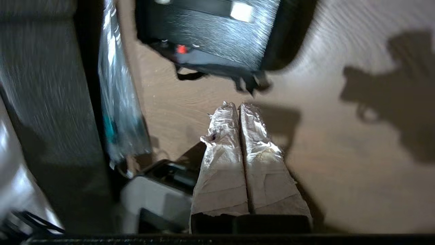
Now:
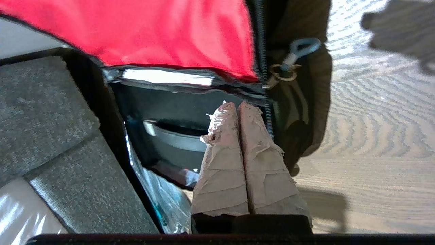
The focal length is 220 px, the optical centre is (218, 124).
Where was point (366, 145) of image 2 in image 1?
[331, 67]
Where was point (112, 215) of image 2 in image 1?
[62, 114]
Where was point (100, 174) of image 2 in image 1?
[61, 65]
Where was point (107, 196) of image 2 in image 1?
[62, 91]
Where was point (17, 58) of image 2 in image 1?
out of view
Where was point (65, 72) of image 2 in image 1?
out of view
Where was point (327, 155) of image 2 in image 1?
[298, 75]
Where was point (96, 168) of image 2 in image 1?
[58, 56]
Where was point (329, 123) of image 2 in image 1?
[309, 45]
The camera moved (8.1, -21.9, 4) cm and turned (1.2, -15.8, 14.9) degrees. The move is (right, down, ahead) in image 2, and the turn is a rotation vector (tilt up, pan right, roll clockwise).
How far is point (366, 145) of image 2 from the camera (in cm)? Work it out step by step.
Match in image 1: (331, 67)
Lens distortion: small
With the camera's turn undone = (331, 67) rotated by (-1.2, 15.8, -14.9) degrees = (397, 20)
Disparity in y = 20 - 145 = -125 px
Pixels from centre = 20 - 124 = -104 px
Depth = (focal length * move down - pixels from centre * move ahead) / disparity = (220 * (-21.9) - (-104) * 4) / (-125) = (-4818 - (-416)) / (-125) = -4402 / (-125) = 35.2 cm
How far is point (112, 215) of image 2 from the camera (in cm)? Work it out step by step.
Match in image 1: (62, 114)
Lens distortion: small
With the camera's turn undone = (62, 114) rotated by (-1.2, 15.8, -14.9) degrees = (142, 147)
Disparity in y = 147 - 215 = -68 px
Pixels from centre = 147 - 124 = 23 px
Depth = (focal length * move down - pixels from centre * move ahead) / disparity = (220 * (-21.9) - 23 * 4) / (-68) = (-4818 - 92) / (-68) = -4910 / (-68) = 72.2 cm
